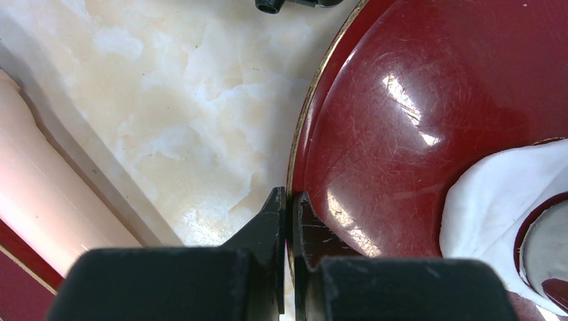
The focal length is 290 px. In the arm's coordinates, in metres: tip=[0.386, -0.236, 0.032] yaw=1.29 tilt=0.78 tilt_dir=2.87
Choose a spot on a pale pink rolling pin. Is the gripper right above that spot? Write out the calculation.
Pale pink rolling pin: pixel (53, 210)
Where the gripper would land: (289, 193)
Error right in the image ~ -0.106 m
Error up in the image ~ -0.003 m
Image right, in the arm's axes = (cos(yaw), sin(yaw)) = (cos(1.29), sin(1.29)) = (0.277, 0.961)
Image up, in the arm's axes = (-sin(yaw), cos(yaw)) = (-0.961, 0.277)
Move = error right * image right + error up * image up = -0.106 * (0.277, 0.961) + (-0.003) * (-0.961, 0.277) = (-0.026, -0.103) m
New position = tip + move = (0.386, -0.236) + (-0.026, -0.103) = (0.360, -0.339) m
Length of the move = sqrt((-0.026)**2 + (-0.103)**2) = 0.106 m
Lined up (within 0.02 m)? 0.106 >= 0.02, so no
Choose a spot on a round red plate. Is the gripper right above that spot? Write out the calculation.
Round red plate: pixel (439, 90)
Where the gripper would land: (289, 193)
Error right in the image ~ 0.078 m
Error up in the image ~ 0.055 m
Image right, in the arm's axes = (cos(yaw), sin(yaw)) = (cos(1.29), sin(1.29)) = (0.277, 0.961)
Image up, in the arm's axes = (-sin(yaw), cos(yaw)) = (-0.961, 0.277)
Move = error right * image right + error up * image up = 0.078 * (0.277, 0.961) + 0.055 * (-0.961, 0.277) = (-0.031, 0.090) m
New position = tip + move = (0.386, -0.236) + (-0.031, 0.090) = (0.355, -0.146) m
Length of the move = sqrt((-0.031)**2 + 0.090**2) = 0.095 m
Lined up (within 0.02 m)? 0.095 >= 0.02, so no
